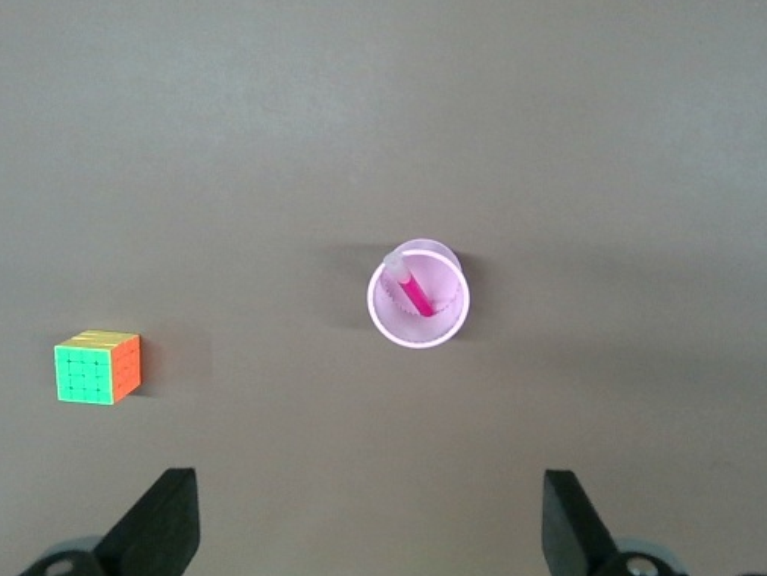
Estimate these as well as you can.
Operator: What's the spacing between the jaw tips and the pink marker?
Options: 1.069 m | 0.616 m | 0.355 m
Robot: 0.355 m
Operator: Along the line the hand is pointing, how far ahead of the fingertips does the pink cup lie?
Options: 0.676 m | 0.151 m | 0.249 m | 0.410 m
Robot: 0.410 m
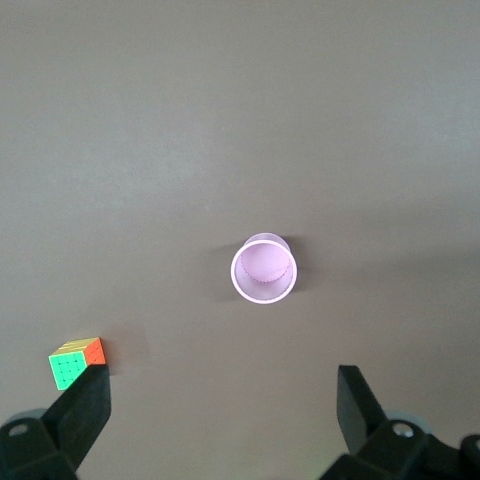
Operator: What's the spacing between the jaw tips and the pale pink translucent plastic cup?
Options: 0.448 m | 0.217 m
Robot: 0.448 m
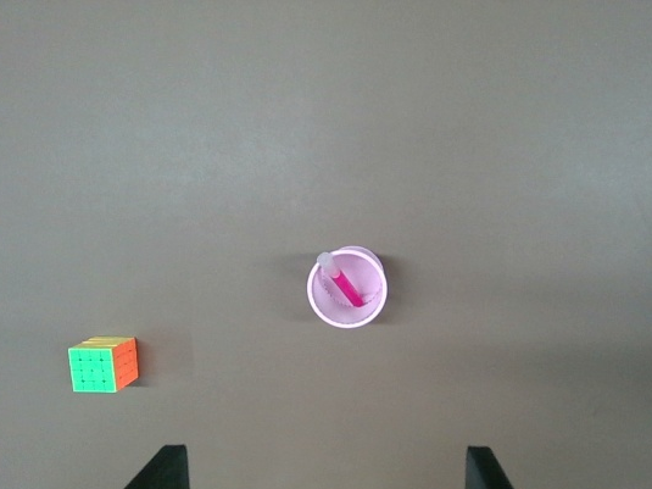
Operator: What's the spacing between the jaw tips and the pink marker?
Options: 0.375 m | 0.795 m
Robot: 0.375 m
